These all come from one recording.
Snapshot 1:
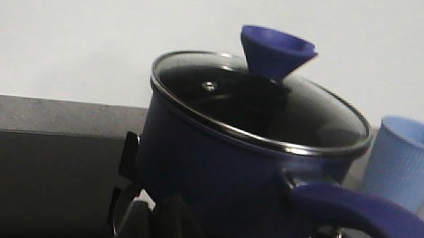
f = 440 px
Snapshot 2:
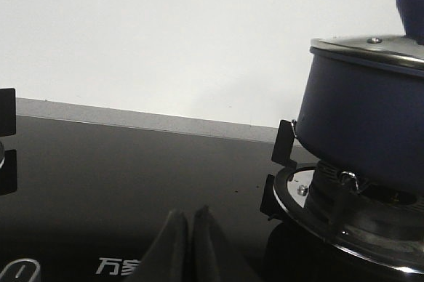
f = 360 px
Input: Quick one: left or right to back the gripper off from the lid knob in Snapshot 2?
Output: left
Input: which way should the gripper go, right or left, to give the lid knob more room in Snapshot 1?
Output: left
